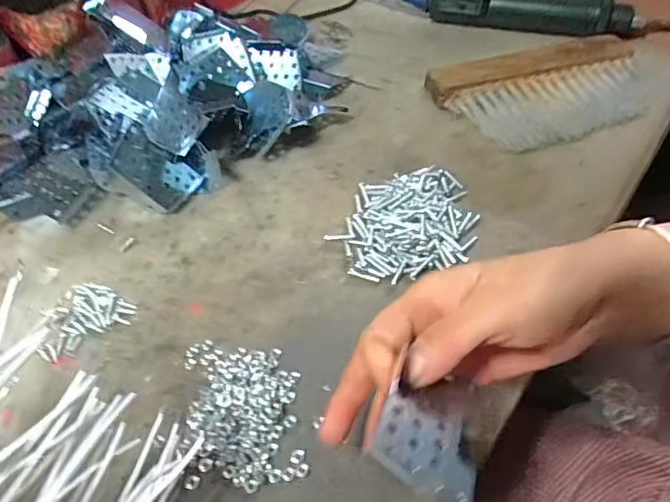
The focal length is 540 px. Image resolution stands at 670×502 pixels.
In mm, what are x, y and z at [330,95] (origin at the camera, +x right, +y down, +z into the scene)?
(-5, -155, 533)

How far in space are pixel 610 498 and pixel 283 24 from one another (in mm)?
558

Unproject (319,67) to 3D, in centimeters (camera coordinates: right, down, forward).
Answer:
(-1.6, -19.3, 56.1)

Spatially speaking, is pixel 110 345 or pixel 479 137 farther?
pixel 479 137

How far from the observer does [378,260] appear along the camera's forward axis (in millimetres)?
392

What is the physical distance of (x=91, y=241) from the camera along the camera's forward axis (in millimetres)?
416

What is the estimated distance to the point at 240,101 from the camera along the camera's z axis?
1.515 feet

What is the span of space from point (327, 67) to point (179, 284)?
0.997 ft

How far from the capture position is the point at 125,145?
42.6 centimetres

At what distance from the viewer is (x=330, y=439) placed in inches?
10.77

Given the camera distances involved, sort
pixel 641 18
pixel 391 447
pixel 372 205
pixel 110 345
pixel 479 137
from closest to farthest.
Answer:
pixel 391 447
pixel 110 345
pixel 372 205
pixel 479 137
pixel 641 18

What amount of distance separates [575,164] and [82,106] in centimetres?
41.7

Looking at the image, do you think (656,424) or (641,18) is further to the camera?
(656,424)

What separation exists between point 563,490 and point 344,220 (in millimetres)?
299

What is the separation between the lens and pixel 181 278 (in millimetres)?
390

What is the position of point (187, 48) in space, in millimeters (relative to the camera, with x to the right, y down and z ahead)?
(-137, -189, 490)

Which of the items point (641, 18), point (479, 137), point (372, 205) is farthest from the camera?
point (641, 18)

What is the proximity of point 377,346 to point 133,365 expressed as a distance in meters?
0.172

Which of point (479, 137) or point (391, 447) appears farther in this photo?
point (479, 137)

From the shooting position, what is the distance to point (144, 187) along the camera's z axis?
42.5 cm

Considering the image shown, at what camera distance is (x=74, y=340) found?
1.168ft

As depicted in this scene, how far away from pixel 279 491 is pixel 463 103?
36.8 centimetres

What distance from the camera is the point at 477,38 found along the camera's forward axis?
584 millimetres
